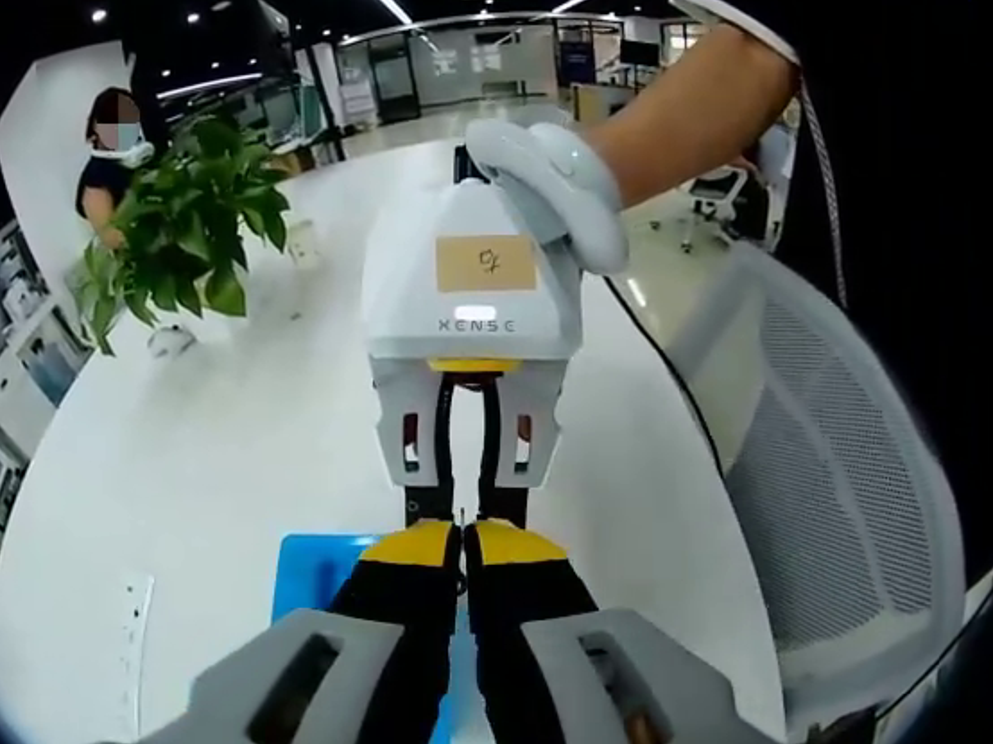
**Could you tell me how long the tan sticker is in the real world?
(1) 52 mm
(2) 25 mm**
2

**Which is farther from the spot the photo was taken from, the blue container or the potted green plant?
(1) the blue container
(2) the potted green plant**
2

